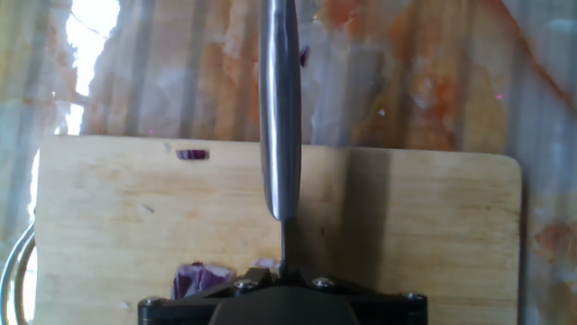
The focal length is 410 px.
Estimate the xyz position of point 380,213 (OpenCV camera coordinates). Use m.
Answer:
(0.061, 0.037, 0.278)

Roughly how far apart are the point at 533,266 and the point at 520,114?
110mm

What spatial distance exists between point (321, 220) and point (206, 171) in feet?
0.282

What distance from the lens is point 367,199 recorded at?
279 mm

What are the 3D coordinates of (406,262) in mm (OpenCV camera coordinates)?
(78, 70, 276)

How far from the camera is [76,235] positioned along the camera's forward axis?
0.281 m

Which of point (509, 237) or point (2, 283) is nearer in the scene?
point (509, 237)

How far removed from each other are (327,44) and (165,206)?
0.166 metres

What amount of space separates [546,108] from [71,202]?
1.131ft

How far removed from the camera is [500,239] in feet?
0.904

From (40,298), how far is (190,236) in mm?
111

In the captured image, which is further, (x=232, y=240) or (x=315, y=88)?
(x=315, y=88)

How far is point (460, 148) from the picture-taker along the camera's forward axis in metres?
0.298

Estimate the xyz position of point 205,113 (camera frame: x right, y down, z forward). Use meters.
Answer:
(-0.064, -0.034, 0.304)

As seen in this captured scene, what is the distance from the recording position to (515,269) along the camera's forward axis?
10.81 inches

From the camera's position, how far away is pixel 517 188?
277 millimetres

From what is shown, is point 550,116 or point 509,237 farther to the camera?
point 550,116

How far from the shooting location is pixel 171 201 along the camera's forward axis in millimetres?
281

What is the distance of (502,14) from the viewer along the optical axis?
303 millimetres

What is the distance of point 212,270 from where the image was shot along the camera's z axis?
278 mm

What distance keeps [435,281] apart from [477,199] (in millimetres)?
62
